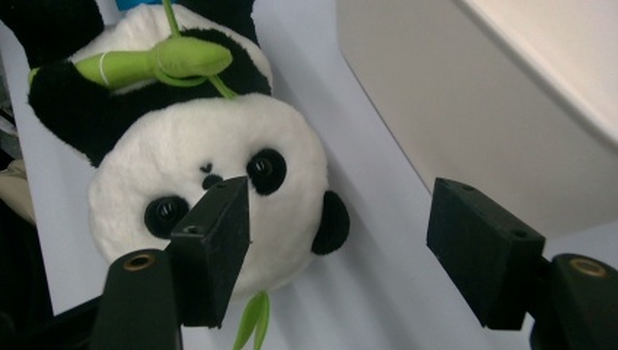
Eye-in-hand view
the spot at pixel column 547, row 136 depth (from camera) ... 120 mm
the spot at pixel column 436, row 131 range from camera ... 195 mm
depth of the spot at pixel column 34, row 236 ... 358 mm
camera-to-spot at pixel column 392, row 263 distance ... 226 mm
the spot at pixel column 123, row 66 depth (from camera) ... 169 mm
